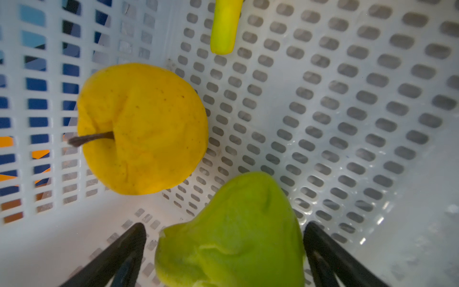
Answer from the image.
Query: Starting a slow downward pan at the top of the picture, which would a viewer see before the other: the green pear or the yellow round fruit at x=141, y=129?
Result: the yellow round fruit
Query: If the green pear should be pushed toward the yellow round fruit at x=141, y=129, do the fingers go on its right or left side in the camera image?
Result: right
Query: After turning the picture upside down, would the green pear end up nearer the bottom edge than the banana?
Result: no
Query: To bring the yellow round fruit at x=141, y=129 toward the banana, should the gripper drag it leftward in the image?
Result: no
